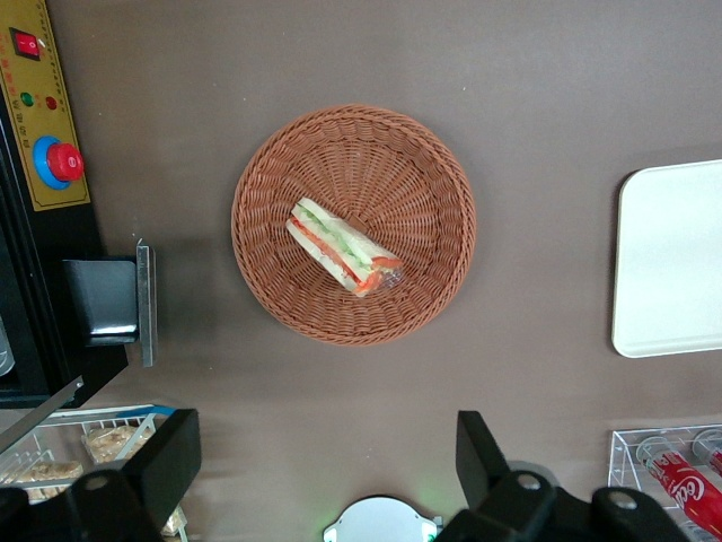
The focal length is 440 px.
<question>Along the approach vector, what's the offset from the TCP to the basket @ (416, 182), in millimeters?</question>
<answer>405 mm</answer>
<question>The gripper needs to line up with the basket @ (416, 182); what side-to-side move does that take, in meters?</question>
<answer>0.080 m right</answer>
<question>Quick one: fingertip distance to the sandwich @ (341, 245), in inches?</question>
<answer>13.2 in</answer>
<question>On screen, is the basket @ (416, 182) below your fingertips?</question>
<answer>no</answer>
